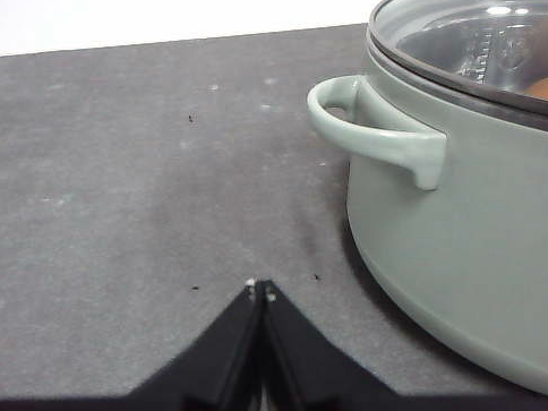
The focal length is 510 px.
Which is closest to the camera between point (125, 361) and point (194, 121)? point (125, 361)
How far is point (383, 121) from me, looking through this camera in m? 0.220
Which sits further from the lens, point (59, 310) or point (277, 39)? point (277, 39)
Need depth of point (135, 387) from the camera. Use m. 0.252
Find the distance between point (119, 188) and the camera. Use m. 0.405
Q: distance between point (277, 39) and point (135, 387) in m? 0.561
